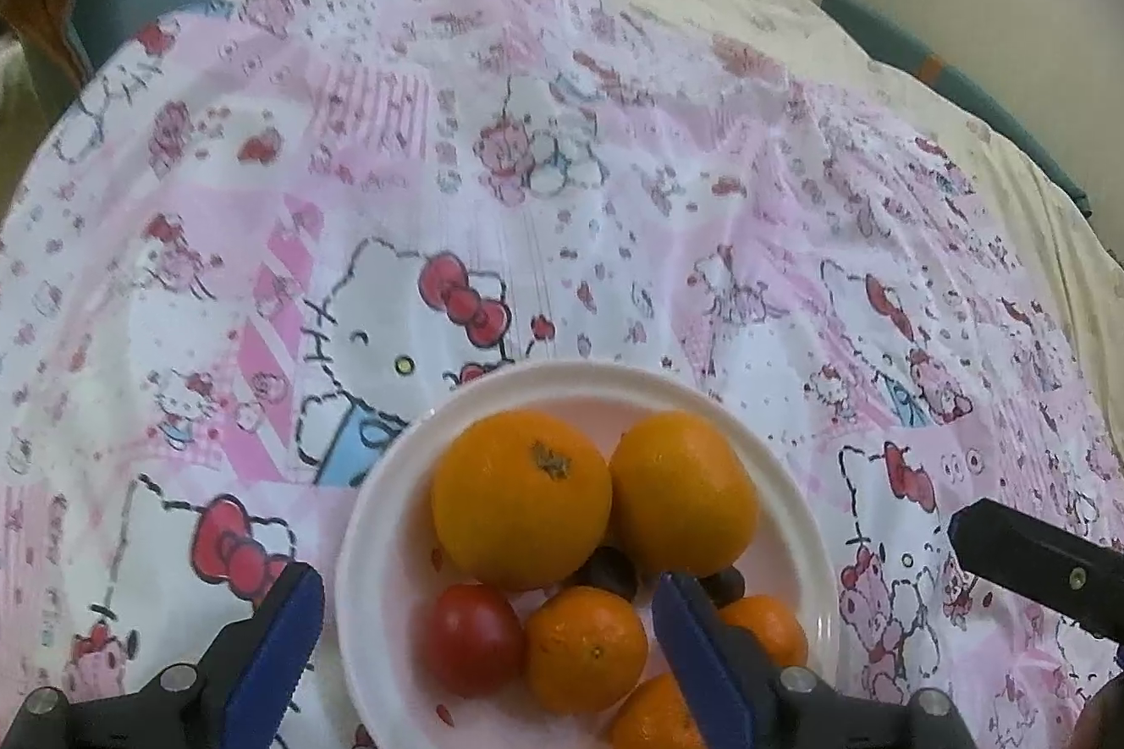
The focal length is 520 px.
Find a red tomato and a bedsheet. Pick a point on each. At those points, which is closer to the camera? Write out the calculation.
Red tomato: pixel (471, 640), depth ≈ 15.6 cm
Bedsheet: pixel (358, 185), depth ≈ 27.0 cm
Comparison: 15.6 < 27.0
Closer: red tomato
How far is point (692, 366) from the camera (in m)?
0.245
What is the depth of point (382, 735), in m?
0.135
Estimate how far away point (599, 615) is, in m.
0.156
